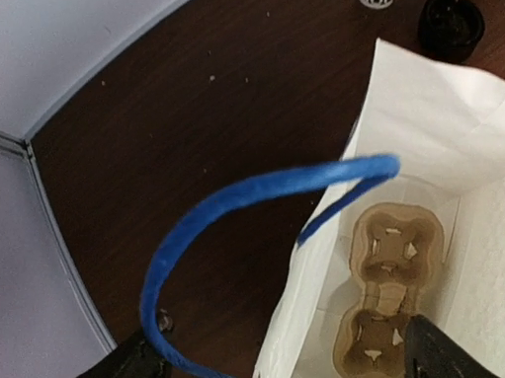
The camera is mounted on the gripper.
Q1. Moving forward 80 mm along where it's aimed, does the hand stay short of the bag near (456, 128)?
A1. Yes

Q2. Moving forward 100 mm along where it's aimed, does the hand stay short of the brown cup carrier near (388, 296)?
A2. Yes

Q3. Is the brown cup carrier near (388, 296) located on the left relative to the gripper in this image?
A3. No

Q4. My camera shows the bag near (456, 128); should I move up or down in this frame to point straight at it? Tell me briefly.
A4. It's up.

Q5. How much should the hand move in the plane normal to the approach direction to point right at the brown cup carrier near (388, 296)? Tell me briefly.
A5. Shift 113 mm to the right and 193 mm down.

